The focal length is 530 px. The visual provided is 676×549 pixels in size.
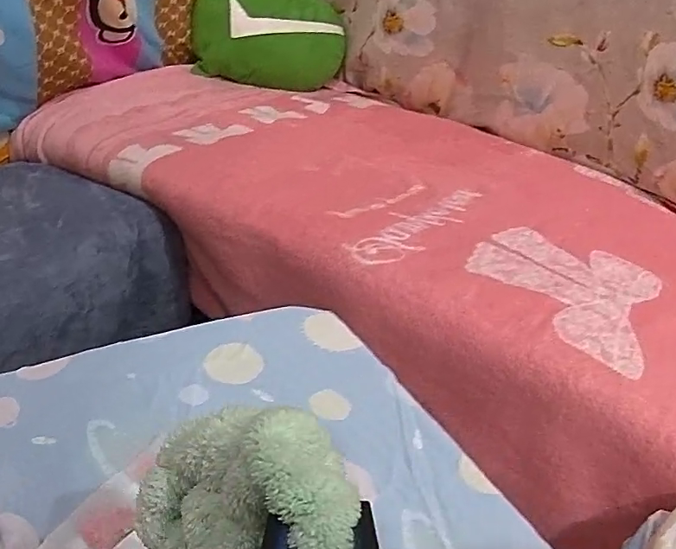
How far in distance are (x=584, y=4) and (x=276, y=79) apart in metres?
0.661

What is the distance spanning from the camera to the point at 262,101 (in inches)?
38.19

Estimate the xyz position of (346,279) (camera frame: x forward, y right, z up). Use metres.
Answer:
(0.538, 0.008, -0.005)

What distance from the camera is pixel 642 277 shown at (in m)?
0.620

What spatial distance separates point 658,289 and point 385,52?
2.575 feet

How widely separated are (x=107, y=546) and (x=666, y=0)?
1.097 m

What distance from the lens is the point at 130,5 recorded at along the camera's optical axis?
2.940 ft

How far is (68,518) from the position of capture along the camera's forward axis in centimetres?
27.7

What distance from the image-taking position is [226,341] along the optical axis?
462mm

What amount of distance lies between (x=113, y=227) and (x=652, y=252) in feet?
2.486

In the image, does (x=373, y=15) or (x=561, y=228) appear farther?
(x=373, y=15)

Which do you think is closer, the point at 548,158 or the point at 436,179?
the point at 436,179

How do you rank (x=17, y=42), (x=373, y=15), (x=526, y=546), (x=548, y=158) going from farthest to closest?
(x=373, y=15) → (x=548, y=158) → (x=17, y=42) → (x=526, y=546)

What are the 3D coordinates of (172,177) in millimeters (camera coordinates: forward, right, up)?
(676, -216, 134)

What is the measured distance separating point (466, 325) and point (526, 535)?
0.673 ft

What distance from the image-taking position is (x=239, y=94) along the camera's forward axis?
0.999m

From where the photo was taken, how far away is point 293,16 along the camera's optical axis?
1.108 metres

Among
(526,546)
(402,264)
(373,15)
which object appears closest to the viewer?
(526,546)

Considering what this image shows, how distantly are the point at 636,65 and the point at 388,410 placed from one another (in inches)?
32.87

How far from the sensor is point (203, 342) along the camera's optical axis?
0.457 m

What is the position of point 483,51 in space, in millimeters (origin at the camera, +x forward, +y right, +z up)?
(1005, 296, 470)

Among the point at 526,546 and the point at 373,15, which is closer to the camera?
the point at 526,546

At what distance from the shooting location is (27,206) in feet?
2.228
